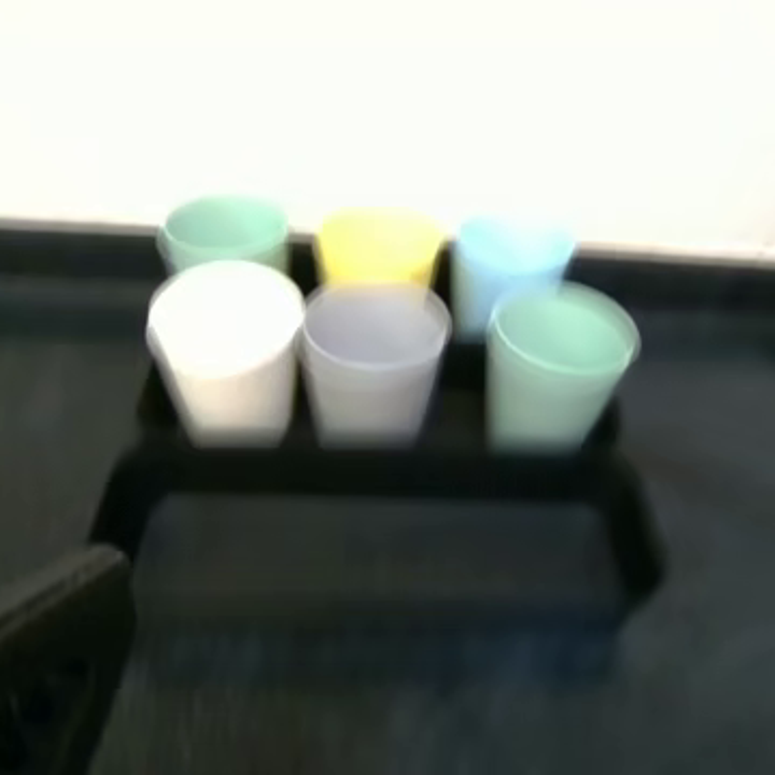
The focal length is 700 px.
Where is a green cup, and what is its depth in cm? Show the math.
Position in the image: (560, 332)
Edges: (490, 364), (625, 369)
Size in the image = √((625 − 490)² + (369 − 364)²) = 135 px
Real size ≈ 6.9 cm
Distance from the camera = focal length × real size / size in the image = 700 × 6.9 / 135 = 35.8 cm
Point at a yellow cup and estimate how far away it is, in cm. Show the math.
Position in the image: (379, 244)
Edges: (317, 245), (437, 248)
Size in the image = √((437 − 317)² + (248 − 245)²) = 120 px
Real size ≈ 7.6 cm
Distance from the camera = focal length × real size / size in the image = 700 × 7.6 / 120 = 44.3 cm
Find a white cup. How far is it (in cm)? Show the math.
Position in the image: (224, 315)
Edges: (153, 353), (291, 353)
Size in the image = 291 − 153 = 138 px
Real size ≈ 6.6 cm
Distance from the camera = focal length × real size / size in the image = 700 × 6.6 / 138 = 33.5 cm
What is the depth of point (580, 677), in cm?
32.3
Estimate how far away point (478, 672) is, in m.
0.32
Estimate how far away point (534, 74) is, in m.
0.43
